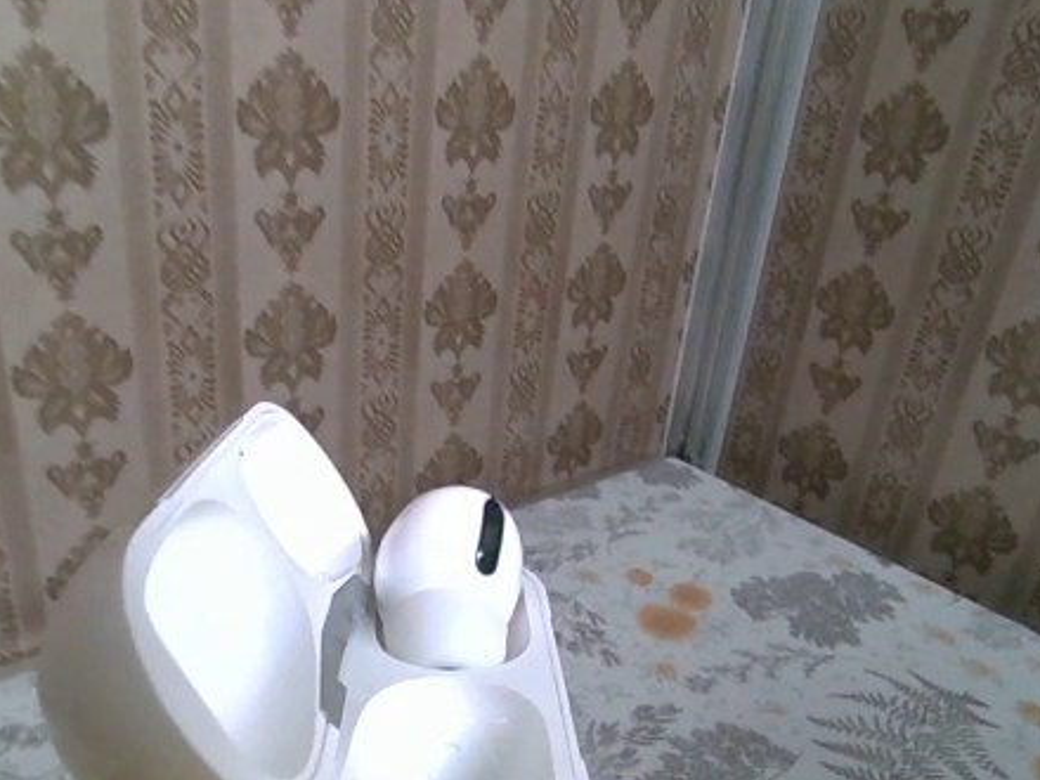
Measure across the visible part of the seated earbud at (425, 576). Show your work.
Physical size ≈ 1.5 cm
Edges: (374, 576), (521, 576)
Apparent size = 521 - 374 = 147 px
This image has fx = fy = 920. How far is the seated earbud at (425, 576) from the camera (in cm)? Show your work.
Depth = focal length × physical size / apparent size = 920 × 1.5 / 147 = 9.4 cm
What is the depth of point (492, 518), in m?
0.091
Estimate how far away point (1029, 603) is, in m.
0.688
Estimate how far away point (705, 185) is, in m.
0.783
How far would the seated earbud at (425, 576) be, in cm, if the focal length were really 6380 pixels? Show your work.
Depth = focal length × physical size / apparent size = 6380 × 1.5 / 147 = 65.1 cm
